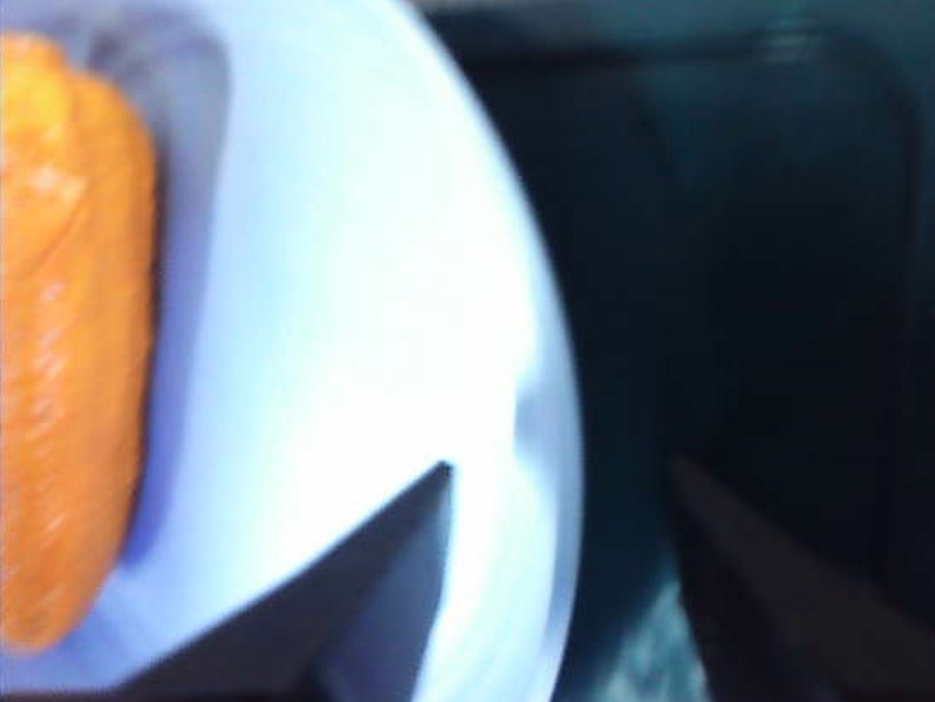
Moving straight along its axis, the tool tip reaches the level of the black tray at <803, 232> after 0.7cm.
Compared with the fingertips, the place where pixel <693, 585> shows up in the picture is lower.
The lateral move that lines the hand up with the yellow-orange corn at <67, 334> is 9.9cm to the left.
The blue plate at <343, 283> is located 6.4cm from the end effector's fingertips.
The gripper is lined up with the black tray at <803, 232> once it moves 3.5cm to the right and 4.0cm up.
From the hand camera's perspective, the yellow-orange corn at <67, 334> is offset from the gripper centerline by 0.9cm up.
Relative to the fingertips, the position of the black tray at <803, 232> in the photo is higher.
